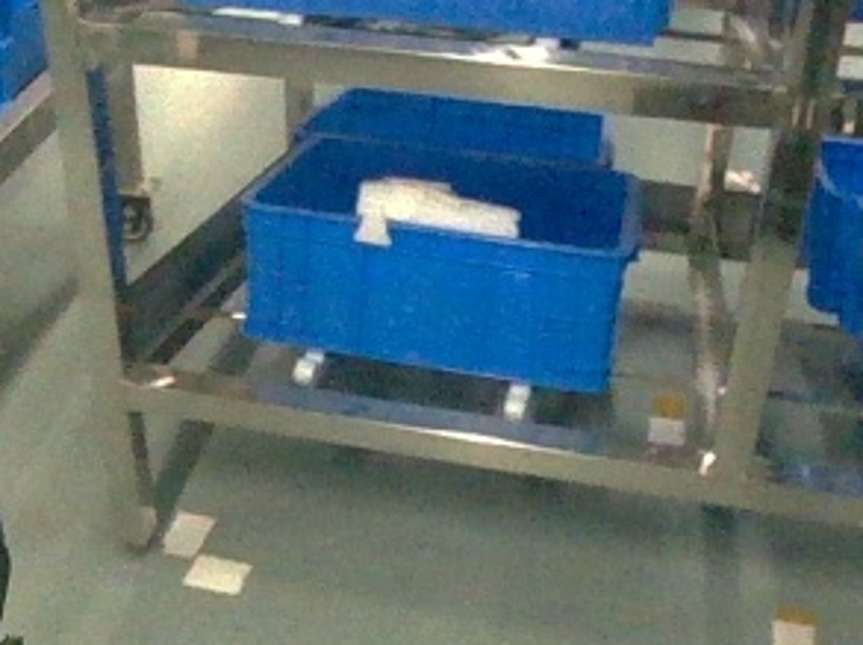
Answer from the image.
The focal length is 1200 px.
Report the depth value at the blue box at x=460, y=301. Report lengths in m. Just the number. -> 1.3
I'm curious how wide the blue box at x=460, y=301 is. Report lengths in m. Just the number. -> 0.4
